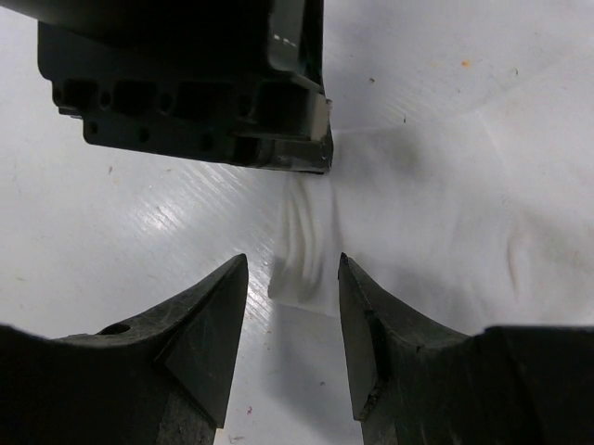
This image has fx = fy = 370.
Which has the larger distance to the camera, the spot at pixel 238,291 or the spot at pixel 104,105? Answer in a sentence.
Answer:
I'd go with the spot at pixel 238,291.
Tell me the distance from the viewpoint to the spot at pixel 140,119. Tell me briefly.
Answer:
Depth: 3.5 inches.
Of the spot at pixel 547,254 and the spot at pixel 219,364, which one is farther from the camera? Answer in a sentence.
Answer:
The more distant is the spot at pixel 547,254.
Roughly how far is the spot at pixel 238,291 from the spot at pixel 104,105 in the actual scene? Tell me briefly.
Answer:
Close to 2.9 inches.
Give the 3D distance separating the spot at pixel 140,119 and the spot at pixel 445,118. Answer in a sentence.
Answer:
It's about 5.3 inches.
